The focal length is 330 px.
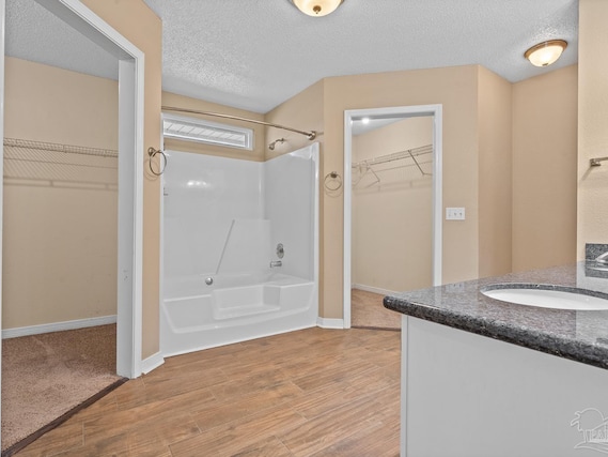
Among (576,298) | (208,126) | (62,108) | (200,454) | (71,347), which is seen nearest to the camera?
(576,298)

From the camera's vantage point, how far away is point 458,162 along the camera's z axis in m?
2.93

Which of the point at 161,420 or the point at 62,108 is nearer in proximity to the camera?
the point at 161,420

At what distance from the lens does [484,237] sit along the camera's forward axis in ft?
9.63

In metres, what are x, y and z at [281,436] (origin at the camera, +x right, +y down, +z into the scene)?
(-0.10, 0.97, 1.52)

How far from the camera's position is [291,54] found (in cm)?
281

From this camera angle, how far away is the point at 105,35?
1.84 meters

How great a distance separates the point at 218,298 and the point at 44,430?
139 cm

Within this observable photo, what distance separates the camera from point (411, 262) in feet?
13.9

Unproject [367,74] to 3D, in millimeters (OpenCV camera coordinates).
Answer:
(613, -1491, 3147)

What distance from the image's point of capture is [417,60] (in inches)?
114

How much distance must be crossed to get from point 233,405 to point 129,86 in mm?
2048

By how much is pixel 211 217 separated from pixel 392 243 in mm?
2447

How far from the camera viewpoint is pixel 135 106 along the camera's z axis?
2.10 m

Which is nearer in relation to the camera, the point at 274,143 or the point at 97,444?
the point at 97,444

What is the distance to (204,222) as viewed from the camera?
381cm

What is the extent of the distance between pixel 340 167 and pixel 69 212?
2643 millimetres

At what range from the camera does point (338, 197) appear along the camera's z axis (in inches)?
125

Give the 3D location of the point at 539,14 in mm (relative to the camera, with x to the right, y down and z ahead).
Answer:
(1640, -1490, 2245)

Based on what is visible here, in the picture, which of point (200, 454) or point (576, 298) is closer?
point (576, 298)

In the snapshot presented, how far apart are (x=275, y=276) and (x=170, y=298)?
1.38m

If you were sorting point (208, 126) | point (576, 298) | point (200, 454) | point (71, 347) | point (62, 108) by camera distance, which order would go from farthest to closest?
point (208, 126) > point (62, 108) > point (71, 347) > point (200, 454) > point (576, 298)

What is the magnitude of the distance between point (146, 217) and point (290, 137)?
6.74 ft
